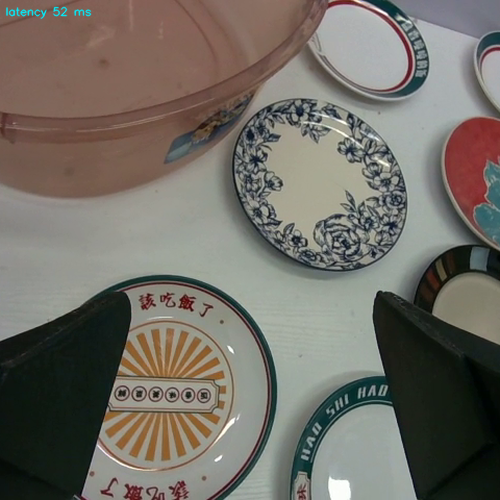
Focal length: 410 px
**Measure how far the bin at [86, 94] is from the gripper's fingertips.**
37.7 cm

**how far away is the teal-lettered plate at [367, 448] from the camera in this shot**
39.6 cm

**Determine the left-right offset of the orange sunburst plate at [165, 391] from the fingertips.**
8.3 cm left

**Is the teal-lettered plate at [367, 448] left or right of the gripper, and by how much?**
10.4 cm right

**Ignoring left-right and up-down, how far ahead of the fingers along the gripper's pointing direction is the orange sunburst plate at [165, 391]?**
5.1 cm

